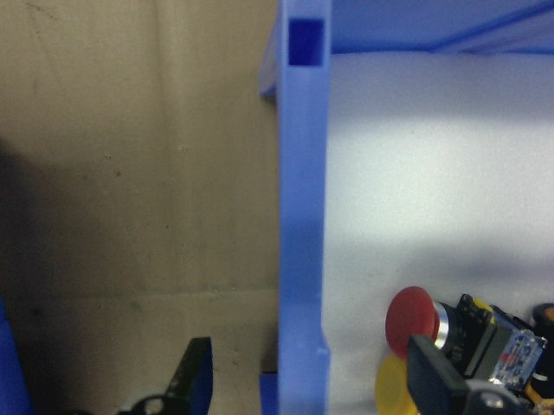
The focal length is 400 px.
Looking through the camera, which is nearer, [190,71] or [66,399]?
[190,71]

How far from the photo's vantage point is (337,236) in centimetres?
23.8

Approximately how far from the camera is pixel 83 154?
0.221 metres

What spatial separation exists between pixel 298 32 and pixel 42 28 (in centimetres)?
17.5

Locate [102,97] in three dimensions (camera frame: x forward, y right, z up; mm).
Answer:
(215, -96, 59)

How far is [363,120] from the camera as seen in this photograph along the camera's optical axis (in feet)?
0.735

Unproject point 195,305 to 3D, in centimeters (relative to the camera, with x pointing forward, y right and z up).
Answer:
(24.7, -5.3, -6.1)

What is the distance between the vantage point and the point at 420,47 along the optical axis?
0.698 feet

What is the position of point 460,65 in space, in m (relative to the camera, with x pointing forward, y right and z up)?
(0.222, 0.100, 0.079)

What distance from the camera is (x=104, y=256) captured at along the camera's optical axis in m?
0.235

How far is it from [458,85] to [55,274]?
0.842 feet

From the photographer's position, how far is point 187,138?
0.224 meters

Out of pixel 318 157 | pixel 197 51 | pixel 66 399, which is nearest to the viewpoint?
pixel 318 157

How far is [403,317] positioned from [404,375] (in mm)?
32

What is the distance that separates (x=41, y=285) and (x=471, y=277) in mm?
262

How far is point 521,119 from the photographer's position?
23.2 cm

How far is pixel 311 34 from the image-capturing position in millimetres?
95

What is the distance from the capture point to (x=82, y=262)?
0.772 feet

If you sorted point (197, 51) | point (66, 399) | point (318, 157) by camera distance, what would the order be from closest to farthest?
1. point (318, 157)
2. point (197, 51)
3. point (66, 399)

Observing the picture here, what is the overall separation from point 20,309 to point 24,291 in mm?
12

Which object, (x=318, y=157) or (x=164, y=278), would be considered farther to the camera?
(x=164, y=278)

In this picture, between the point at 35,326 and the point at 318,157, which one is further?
the point at 35,326

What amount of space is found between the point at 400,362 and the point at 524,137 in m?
0.151
